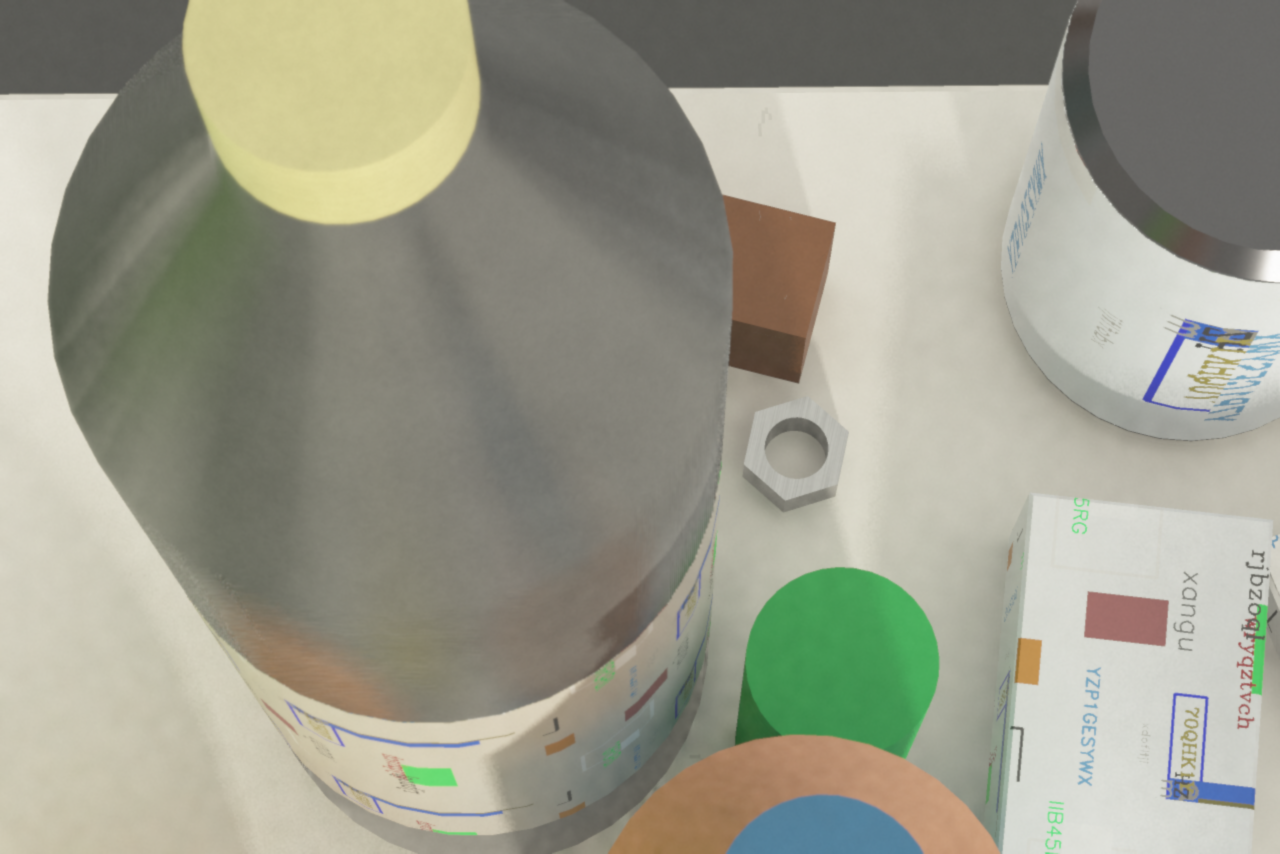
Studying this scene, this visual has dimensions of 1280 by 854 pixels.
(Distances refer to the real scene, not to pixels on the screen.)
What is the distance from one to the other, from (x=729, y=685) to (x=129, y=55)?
0.802m

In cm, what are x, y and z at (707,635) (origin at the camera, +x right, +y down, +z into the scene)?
(1.2, 3.8, 57.4)

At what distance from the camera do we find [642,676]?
497 mm

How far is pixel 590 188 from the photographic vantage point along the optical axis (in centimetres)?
36.7

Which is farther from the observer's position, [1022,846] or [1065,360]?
[1065,360]

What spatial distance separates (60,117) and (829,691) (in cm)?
22.4

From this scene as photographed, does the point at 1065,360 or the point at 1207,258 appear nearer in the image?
the point at 1207,258

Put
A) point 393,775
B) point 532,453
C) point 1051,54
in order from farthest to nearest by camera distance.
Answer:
1. point 1051,54
2. point 393,775
3. point 532,453

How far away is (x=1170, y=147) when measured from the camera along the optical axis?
0.534 meters

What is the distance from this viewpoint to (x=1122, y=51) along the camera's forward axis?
21.20 inches

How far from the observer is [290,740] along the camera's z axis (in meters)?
0.547

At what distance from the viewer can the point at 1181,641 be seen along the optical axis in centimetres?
58.4

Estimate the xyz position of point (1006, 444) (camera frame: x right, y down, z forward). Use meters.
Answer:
(0.075, 0.004, 0.634)

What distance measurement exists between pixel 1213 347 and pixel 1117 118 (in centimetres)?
5.6

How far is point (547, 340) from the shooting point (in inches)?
14.39

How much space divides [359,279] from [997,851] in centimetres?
17.3

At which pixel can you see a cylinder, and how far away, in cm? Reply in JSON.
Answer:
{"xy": [839, 662], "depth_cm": 53.6}

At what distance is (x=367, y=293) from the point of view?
0.348 metres
